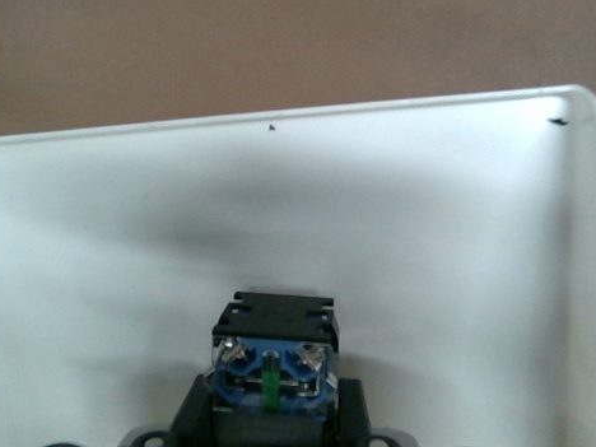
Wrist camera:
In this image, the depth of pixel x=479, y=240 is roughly 16.3 cm.
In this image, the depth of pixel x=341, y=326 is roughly 17.9 cm.
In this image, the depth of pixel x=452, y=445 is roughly 17.9 cm.
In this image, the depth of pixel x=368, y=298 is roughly 17.5 cm.
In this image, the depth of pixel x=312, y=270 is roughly 17.7 cm.
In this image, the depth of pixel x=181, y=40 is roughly 37.8 cm.
